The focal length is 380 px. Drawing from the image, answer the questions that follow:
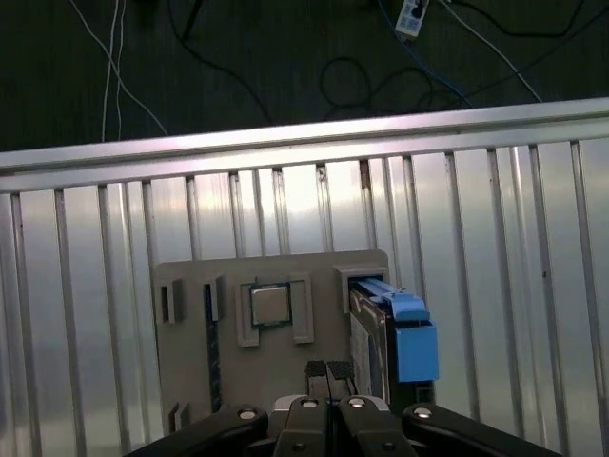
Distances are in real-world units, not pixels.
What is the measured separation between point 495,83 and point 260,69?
756 mm

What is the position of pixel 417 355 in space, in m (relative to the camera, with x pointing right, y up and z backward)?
(0.056, -0.060, -0.184)

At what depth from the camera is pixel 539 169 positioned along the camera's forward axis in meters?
0.350

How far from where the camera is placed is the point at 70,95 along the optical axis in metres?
1.187

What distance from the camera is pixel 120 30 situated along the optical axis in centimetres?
118.9

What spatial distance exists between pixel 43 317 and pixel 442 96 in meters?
1.213

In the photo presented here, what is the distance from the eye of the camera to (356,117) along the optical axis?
119.6cm

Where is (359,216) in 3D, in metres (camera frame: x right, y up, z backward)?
(0.052, 0.015, -0.346)

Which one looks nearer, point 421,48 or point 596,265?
point 596,265

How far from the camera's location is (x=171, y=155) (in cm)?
35.0

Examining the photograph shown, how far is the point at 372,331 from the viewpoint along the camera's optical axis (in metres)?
0.215

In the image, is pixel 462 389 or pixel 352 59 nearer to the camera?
pixel 462 389

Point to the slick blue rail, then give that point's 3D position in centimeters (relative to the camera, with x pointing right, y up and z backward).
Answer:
(414, 347), at (5.5, -5.6, -18.4)

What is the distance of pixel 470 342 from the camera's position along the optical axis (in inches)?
13.64

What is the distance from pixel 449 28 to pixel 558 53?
36.7 centimetres

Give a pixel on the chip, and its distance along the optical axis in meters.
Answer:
[270, 305], 0.324 meters

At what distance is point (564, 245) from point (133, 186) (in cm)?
40.2

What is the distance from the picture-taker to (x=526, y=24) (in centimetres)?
121.6

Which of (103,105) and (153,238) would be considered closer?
(153,238)
